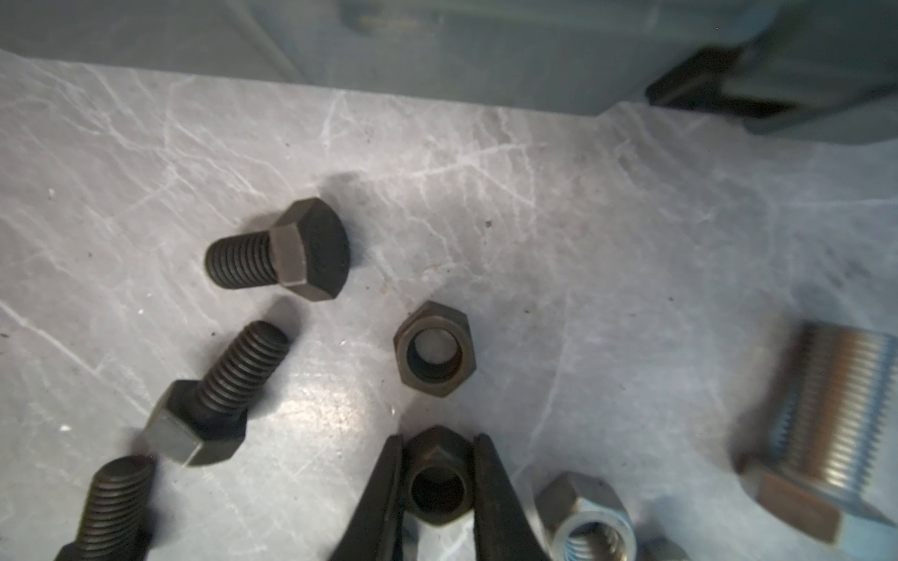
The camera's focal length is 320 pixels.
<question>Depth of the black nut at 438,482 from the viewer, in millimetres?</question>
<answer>93 mm</answer>
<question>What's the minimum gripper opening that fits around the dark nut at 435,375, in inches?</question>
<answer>0.8 in</answer>
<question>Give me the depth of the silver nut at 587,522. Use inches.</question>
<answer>3.7 in</answer>
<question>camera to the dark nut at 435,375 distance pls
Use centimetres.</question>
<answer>8.7 cm</answer>
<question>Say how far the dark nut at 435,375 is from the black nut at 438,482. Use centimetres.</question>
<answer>3.2 cm</answer>
